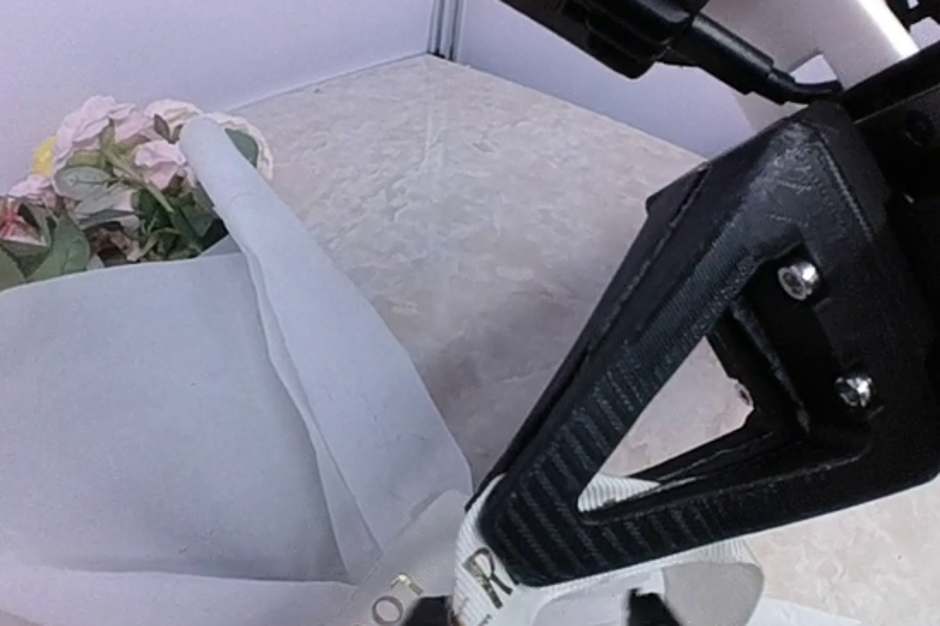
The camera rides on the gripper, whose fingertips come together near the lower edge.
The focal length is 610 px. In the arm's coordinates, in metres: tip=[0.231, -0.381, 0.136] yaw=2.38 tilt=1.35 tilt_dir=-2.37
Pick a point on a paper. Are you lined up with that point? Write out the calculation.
Paper: at (155, 424)
Where the gripper would land, going straight down: (539, 619)
Error right in the picture ≈ -0.134 m
Error up in the picture ≈ 0.089 m
Picture right, in the arm's axes = (cos(yaw), sin(yaw)) = (cos(2.38), sin(2.38)) = (-0.724, 0.690)
Picture up, in the arm's axes = (-sin(yaw), cos(yaw)) = (-0.690, -0.724)
Move = error right × picture right + error up × picture up = -0.134 × (-0.724, 0.690) + 0.089 × (-0.690, -0.724) = (0.036, -0.157) m
New position = tip + move = (0.231, -0.381) + (0.036, -0.157) = (0.267, -0.538) m
Distance to move = √(0.036² + (-0.157)²) = 0.161 m
Lined up (within 0.02 m)? 0.161 ≥ 0.02, so no
